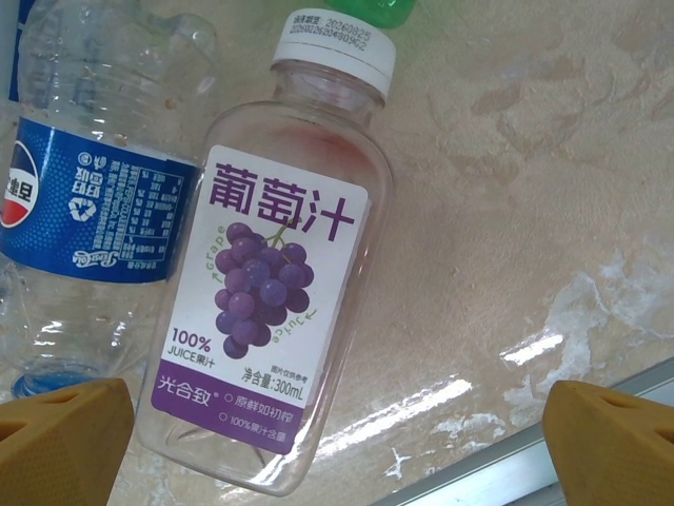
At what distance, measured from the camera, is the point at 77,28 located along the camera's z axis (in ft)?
0.383

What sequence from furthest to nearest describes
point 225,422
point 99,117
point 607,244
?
1. point 607,244
2. point 225,422
3. point 99,117

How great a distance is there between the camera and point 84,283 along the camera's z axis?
126 mm

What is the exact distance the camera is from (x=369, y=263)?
0.164 m

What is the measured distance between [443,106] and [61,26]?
128 mm

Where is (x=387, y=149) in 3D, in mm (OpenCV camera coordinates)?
(21, -40, 165)

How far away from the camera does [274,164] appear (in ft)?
0.418

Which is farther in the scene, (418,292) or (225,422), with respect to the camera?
(418,292)

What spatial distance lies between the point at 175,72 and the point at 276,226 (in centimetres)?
5.6

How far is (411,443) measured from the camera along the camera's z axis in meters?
0.176

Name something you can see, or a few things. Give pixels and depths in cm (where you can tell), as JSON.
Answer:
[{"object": "blue-labelled bottle", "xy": [95, 211], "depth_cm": 12.2}, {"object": "clear grape-juice bottle", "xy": [274, 274]}]

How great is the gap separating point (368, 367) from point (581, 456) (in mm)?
101

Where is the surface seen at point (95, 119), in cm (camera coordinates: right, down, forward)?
(-6.9, -3.8, 11.8)

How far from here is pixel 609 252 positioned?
0.522 ft

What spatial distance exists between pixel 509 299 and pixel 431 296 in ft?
0.101

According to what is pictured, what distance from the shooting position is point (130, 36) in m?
0.120

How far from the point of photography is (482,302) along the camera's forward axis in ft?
0.546

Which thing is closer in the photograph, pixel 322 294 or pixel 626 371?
pixel 322 294
